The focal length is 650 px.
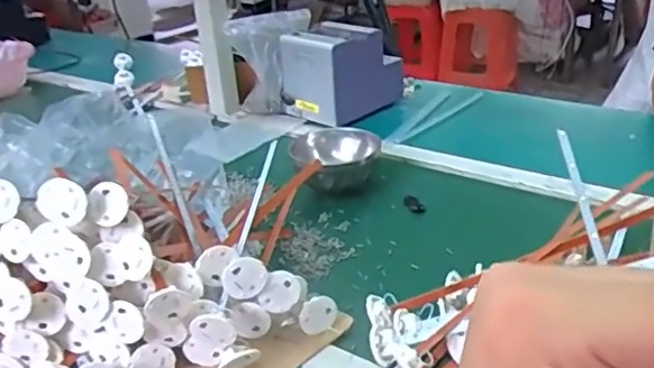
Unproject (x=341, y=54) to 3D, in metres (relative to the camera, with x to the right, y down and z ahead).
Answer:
(0.023, -0.210, 1.057)

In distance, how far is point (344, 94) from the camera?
3.610ft

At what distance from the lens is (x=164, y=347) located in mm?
581

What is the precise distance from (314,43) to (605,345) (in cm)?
95.9

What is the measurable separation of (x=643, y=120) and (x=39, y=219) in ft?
3.347

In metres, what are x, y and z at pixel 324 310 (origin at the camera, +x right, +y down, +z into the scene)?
(-0.003, 0.121, 0.624)

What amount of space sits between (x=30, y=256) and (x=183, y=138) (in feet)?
1.900

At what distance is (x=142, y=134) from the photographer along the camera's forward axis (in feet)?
3.543

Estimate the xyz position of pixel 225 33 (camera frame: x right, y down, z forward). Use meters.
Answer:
(-0.179, -0.266, 1.149)

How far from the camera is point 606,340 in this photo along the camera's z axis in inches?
5.54

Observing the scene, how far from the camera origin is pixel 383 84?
1174 millimetres

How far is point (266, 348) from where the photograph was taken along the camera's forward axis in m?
0.609

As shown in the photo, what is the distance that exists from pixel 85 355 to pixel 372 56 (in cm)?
71.1

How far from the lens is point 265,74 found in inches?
46.36

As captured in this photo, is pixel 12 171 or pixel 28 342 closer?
pixel 28 342

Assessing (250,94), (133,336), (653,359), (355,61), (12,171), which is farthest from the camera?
(250,94)

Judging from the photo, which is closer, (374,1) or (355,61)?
(355,61)

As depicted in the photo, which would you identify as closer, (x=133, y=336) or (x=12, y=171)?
(x=133, y=336)

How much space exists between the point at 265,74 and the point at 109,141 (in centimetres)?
30.2

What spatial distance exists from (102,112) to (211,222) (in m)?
0.454

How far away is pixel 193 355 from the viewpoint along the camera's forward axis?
597mm

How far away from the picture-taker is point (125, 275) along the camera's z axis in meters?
0.568

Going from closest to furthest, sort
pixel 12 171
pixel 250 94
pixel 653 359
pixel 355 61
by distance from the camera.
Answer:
pixel 653 359
pixel 12 171
pixel 355 61
pixel 250 94
